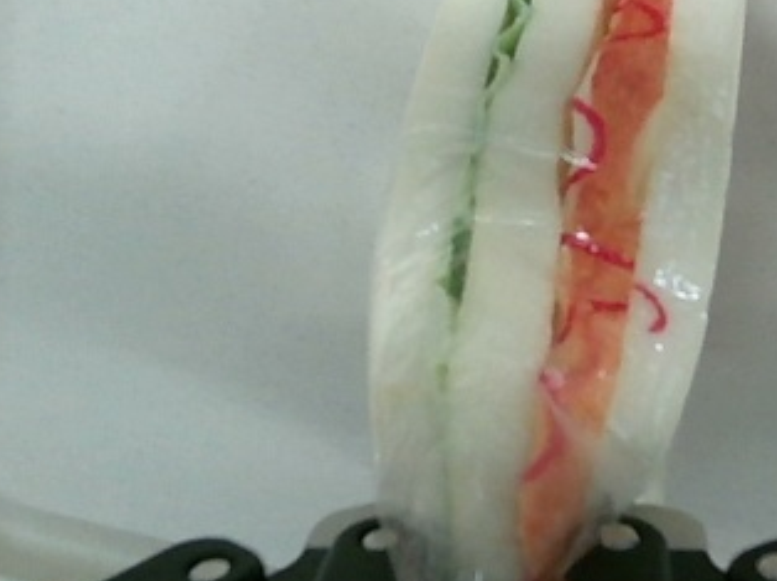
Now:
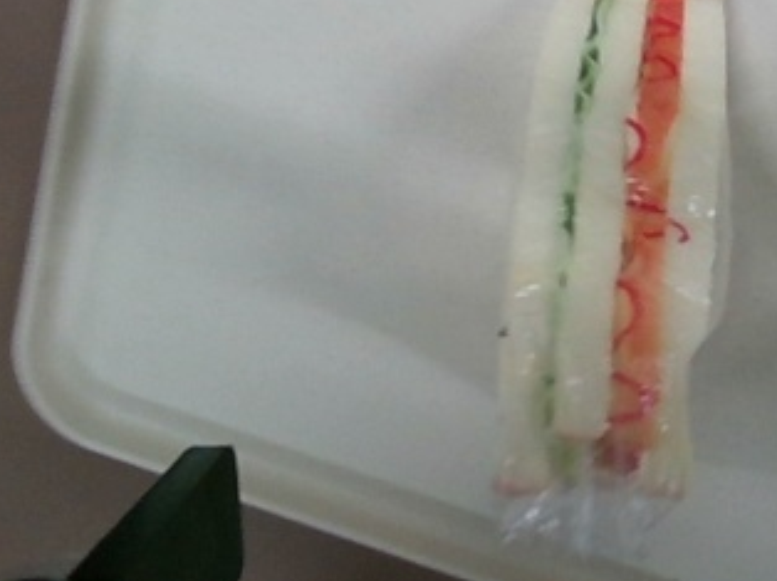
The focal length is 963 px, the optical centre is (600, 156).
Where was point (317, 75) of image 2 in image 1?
[226, 93]
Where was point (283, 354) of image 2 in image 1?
[228, 449]
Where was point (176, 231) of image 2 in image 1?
[75, 307]
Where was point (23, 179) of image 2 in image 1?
out of view
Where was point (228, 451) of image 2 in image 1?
on the gripper
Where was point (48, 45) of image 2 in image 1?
out of view
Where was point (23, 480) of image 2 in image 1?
out of view
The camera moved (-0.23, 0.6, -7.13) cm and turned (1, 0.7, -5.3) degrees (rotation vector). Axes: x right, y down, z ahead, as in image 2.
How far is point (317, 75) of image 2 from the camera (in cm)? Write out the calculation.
Match in image 1: (226, 93)
Lens distortion: small
Corrected for the turn = (226, 93) rotated by (-1, -0.7, 5.3) degrees = (220, 75)
Parallax in x = 220 - 317 = -97 px
Pixels from centre = 220 - 600 = -380 px
Depth = (focal length * move right - pixels from centre * move ahead) / parallax = (963 * (-0.23) - (-380) * (-7.13)) / (-97) = (-221.49 - 2709.4) / (-97) = -2930.89 / (-97) = 30.2 cm
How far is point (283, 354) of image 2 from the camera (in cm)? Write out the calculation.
Match in image 1: (228, 449)
Lens distortion: small
Corrected for the turn = (228, 449) rotated by (-1, -0.7, 5.3) degrees = (186, 432)
Parallax in x = 186 - 283 = -97 px
Pixels from centre = 186 - 600 = -414 px
Depth = (focal length * move right - pixels from centre * move ahead) / parallax = (963 * (-0.23) - (-414) * (-7.13)) / (-97) = (-221.49 - 2951.82) / (-97) = -3173.31 / (-97) = 32.7 cm
